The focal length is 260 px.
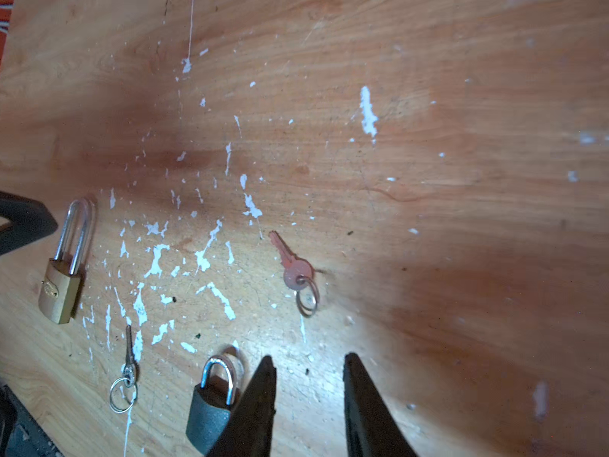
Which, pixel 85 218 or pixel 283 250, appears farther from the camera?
pixel 85 218

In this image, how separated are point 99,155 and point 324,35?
265 mm

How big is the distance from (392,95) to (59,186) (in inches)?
15.42

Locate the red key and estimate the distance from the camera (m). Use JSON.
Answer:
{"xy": [293, 265], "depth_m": 0.149}

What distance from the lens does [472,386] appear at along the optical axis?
0.108 meters

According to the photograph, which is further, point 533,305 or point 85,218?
point 85,218

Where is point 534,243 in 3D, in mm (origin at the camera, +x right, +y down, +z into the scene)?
(93, 6, 102)

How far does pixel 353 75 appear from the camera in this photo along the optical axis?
0.146 metres

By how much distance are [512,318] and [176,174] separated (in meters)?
0.233

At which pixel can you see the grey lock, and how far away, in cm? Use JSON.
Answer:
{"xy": [208, 415], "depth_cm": 15.8}

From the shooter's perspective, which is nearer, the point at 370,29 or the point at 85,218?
the point at 370,29

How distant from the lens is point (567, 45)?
102mm

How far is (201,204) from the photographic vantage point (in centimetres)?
19.6

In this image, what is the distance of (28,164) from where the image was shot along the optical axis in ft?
1.220

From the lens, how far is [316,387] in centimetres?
14.0

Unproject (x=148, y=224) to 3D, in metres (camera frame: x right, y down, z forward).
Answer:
(-0.135, -0.003, 0.225)

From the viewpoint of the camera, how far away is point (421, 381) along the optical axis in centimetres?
11.7

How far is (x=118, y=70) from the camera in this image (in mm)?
278

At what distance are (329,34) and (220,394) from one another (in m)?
0.222

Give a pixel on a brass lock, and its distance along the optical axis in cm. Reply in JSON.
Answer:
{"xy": [60, 290], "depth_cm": 25.8}
